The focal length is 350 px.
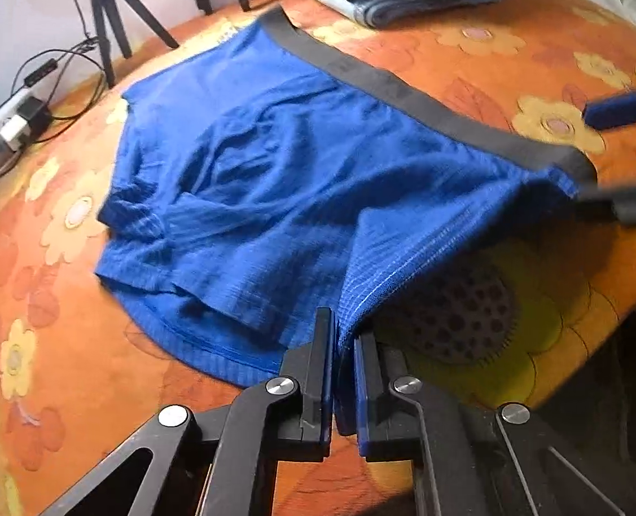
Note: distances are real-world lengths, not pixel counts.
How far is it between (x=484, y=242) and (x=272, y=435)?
0.134 meters

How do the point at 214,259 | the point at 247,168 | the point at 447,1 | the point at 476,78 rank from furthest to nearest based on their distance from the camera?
the point at 447,1
the point at 476,78
the point at 247,168
the point at 214,259

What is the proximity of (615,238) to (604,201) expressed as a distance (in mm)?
62

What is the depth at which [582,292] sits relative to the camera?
0.445 ft

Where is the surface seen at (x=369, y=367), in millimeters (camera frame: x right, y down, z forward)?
(13, 29, 88)

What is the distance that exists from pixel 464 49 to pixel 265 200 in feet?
0.777

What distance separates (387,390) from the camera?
0.080 m

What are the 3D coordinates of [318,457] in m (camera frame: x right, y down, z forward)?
(-0.001, 0.046, 0.071)

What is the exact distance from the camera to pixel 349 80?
245 mm

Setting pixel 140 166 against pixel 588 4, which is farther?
pixel 588 4

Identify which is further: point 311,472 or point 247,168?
point 247,168

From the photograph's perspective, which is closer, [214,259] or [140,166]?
[214,259]

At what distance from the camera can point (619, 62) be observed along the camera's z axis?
0.226m

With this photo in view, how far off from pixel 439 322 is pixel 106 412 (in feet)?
0.600

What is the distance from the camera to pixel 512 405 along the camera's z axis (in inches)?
2.68

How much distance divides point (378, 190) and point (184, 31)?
47.2 cm

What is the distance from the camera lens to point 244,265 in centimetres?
17.0

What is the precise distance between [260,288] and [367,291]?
57 millimetres

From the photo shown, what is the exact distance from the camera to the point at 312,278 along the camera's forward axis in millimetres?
162

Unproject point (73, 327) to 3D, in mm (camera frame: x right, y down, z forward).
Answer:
(-165, 50, 189)

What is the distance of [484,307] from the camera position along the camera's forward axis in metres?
0.146

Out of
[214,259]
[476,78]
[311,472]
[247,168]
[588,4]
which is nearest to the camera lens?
[311,472]

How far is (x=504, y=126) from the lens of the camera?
0.657ft
